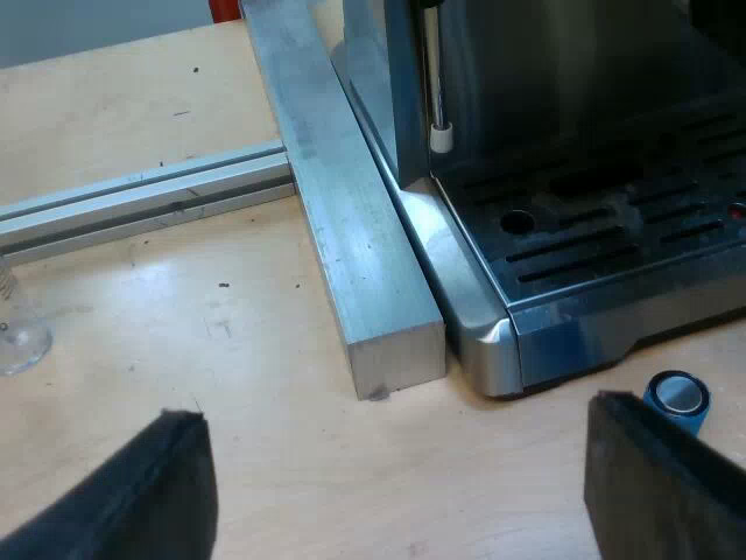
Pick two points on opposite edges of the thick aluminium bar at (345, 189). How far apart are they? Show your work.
Real size ≈ 5.0 cm
Opposite edges: (301, 202), (381, 179)
Apparent size = √((381 − 301)² + (202 − 179)²) = 83 px
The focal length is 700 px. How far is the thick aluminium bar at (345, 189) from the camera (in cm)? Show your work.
Depth = focal length × real size / apparent size = 700 × 5.0 / 83 = 42.2 cm
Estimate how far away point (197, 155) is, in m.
0.54
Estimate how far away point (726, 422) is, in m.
0.36
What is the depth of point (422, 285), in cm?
37.0
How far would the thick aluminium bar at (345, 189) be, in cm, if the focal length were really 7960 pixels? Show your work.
Depth = focal length × real size / apparent size = 7960 × 5.0 / 83 = 479.5 cm
